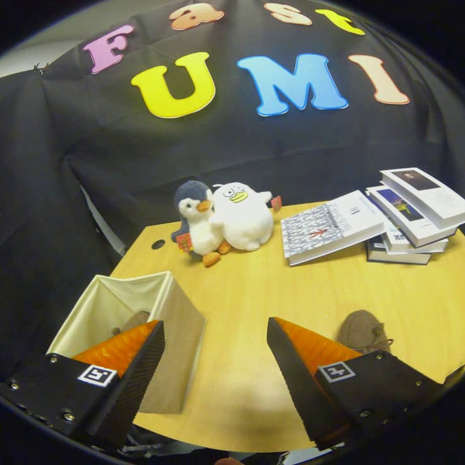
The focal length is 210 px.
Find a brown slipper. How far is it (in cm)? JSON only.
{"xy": [362, 336], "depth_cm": 22.4}
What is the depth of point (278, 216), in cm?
64.3
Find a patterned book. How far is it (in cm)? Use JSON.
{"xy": [340, 223], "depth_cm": 42.6}
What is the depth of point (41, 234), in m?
0.676
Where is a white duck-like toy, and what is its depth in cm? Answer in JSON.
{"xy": [242, 217], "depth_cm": 50.8}
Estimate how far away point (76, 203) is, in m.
0.837
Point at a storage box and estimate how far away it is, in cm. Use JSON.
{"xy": [115, 298], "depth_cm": 39.1}
